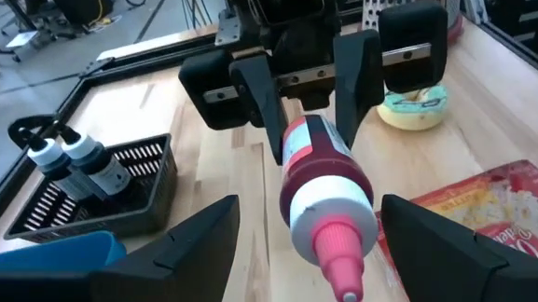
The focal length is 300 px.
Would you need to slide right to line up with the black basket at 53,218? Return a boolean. false
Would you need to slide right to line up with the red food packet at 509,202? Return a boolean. true
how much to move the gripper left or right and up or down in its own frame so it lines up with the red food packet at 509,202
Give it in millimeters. Move the gripper 177 millimeters right and 69 millimeters down.
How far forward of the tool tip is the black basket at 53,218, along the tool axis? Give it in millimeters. 196 millimeters or so.
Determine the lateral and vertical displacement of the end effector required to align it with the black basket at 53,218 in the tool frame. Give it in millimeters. Aligning the claw with the black basket at 53,218 in the end effector's frame takes 274 millimeters left and 130 millimeters down.
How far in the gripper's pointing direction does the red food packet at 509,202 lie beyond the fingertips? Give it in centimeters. Approximately 12.5 centimeters.
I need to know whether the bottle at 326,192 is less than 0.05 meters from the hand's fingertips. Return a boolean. true
